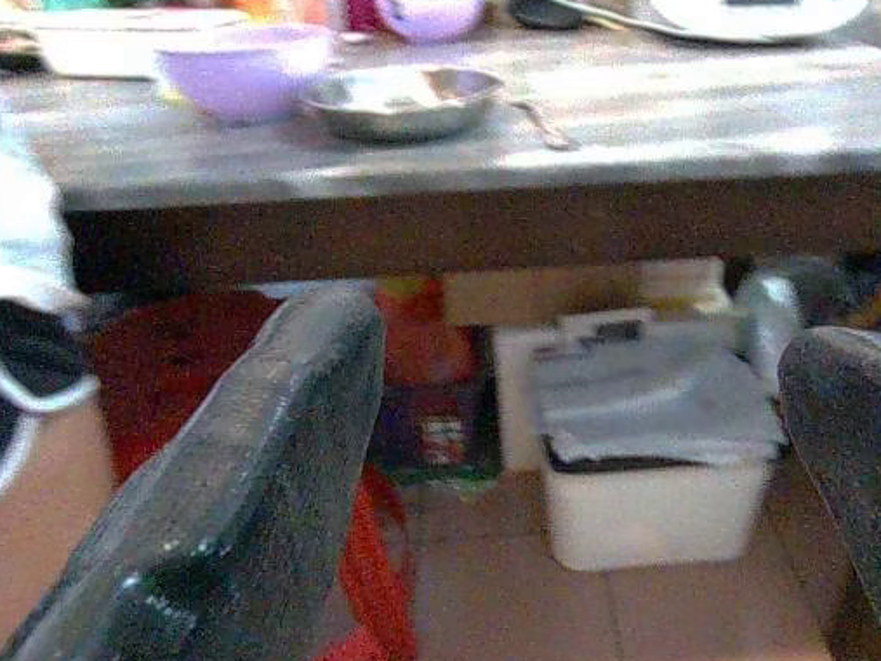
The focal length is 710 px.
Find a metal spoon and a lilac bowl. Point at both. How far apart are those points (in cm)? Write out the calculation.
Metal spoon: pixel (553, 138), depth ≈ 52.1 cm
Lilac bowl: pixel (426, 14), depth ≈ 87.9 cm
Gap across the image ≈ 28.1 cm
Depth gap = 87.9 − 52.1 = 35.8 cm
Distance = √(gap across the image² + depth gap²) = √(28.1² + 35.8²) = 45.5 cm
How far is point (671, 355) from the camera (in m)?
1.043
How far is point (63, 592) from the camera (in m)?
0.054
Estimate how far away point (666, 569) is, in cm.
104.8
